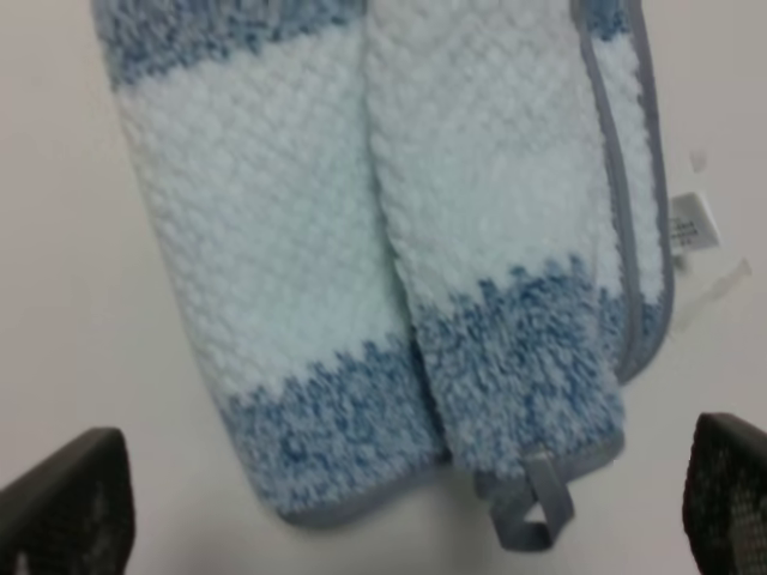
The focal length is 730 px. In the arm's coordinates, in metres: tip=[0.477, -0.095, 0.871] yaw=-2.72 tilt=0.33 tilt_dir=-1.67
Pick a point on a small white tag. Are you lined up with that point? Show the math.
Small white tag: at (693, 230)
Where the gripper would land: (331, 357)
Offset right in the picture ≈ 0.129 m
Offset up in the picture ≈ 0.036 m
Picture right, in the arm's axes = (cos(yaw), sin(yaw)) = (cos(-2.72), sin(-2.72)) = (-0.912, -0.409)
Picture up, in the arm's axes = (-sin(yaw), cos(yaw)) = (0.409, -0.912)
Move = offset right × picture right + offset up × picture up = 0.129 × (-0.912, -0.409) + 0.036 × (0.409, -0.912) = (-0.103, -0.086) m
Goal = tip + move = (0.477, -0.095) + (-0.103, -0.086) = (0.374, -0.181) m
Length of the move = √((-0.103)² + (-0.086)²) = 0.134 m
Lined up (within 0.02 m)? 0.134 ≥ 0.02, so no
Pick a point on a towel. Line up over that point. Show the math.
Towel: at (241, 96)
Where the gripper would land: (331, 357)
Offset right in the picture ≈ -0.025 m
Offset up in the picture ≈ 0.072 m
Picture right, in the arm's axes = (cos(yaw), sin(yaw)) = (cos(-2.72), sin(-2.72)) = (-0.912, -0.409)
Picture up, in the arm's axes = (-sin(yaw), cos(yaw)) = (0.409, -0.912)
Move = offset right × picture right + offset up × picture up = -0.025 × (-0.912, -0.409) + 0.072 × (0.409, -0.912) = (0.052, -0.055) m
Goal = tip + move = (0.477, -0.095) + (0.052, -0.055) = (0.529, -0.150) m
Length of the move = √(0.052² + (-0.055)²) = 0.076 m
Lined up already (within 0.02 m)? 0.076 ≥ 0.02, so no
